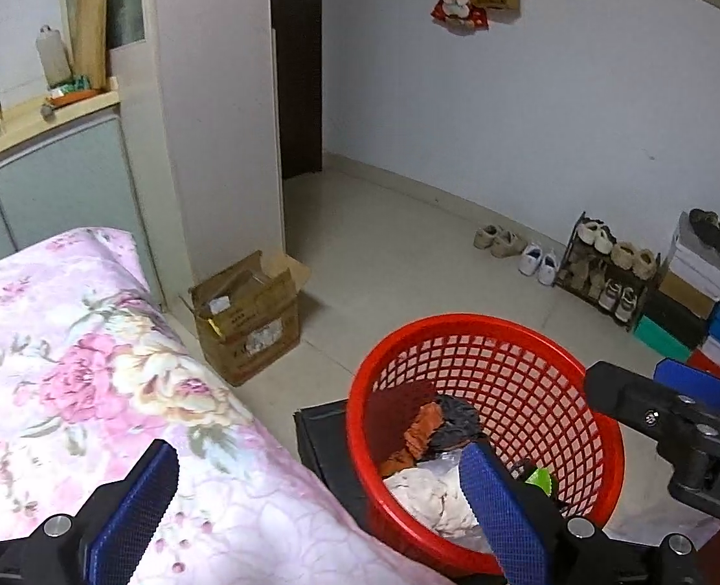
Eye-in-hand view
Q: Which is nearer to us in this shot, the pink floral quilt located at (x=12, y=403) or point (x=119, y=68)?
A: The pink floral quilt located at (x=12, y=403) is closest.
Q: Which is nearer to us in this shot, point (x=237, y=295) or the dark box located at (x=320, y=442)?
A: The dark box located at (x=320, y=442) is closest.
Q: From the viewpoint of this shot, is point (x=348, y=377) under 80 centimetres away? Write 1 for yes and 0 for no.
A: 0
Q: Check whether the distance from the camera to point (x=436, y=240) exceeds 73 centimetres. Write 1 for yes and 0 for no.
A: 1
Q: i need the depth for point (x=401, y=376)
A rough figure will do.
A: I'd estimate 0.32 metres.
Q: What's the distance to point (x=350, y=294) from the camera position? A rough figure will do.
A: The depth is 1.43 metres.
